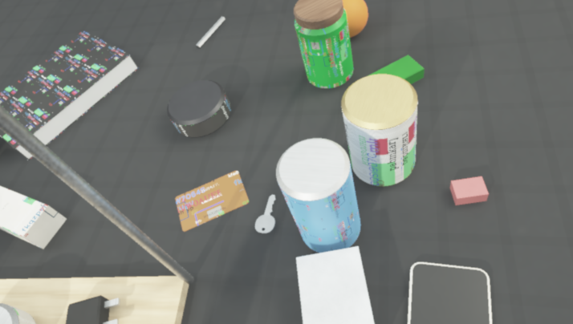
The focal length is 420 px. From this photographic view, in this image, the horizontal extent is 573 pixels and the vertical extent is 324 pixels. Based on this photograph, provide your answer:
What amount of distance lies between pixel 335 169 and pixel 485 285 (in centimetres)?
17.9

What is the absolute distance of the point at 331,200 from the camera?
1.159 feet

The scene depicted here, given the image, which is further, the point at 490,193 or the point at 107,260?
the point at 107,260

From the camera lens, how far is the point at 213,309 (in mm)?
436

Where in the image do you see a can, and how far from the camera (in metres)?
[320,193], 0.346 metres

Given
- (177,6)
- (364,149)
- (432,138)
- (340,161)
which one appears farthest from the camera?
(177,6)

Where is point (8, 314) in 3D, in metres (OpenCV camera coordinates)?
(-0.283, 0.156, 0.431)

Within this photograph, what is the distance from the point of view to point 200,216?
0.51 m

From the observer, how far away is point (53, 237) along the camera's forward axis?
53.9 cm

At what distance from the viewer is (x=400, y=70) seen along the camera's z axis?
0.55 metres

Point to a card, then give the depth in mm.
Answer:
(211,200), 516 mm

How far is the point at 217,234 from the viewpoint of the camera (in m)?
0.49

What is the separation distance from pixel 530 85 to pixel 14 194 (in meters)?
0.67

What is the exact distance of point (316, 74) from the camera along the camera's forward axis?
22.09 inches

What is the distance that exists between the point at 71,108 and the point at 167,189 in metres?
0.24

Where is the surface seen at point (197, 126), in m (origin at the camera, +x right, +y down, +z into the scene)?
(-0.120, -0.048, 0.561)

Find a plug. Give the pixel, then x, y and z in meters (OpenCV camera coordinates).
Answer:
[89,320], at (-0.197, 0.159, 0.424)

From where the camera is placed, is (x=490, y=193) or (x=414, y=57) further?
(x=414, y=57)

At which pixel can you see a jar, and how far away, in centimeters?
(323, 38), 50.9 centimeters

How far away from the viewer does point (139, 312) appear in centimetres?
43.9

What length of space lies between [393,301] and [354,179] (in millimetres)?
146
